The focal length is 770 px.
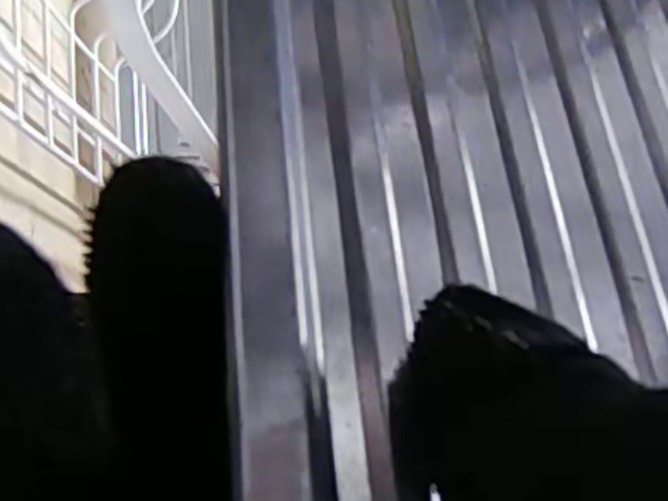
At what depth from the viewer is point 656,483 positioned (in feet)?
0.217

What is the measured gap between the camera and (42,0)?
1.241 ft

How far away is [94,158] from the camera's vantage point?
1.352 ft

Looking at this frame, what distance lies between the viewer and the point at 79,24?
410 mm

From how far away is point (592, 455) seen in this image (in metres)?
0.073

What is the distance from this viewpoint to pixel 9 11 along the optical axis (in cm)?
35.6

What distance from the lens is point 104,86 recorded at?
417 mm
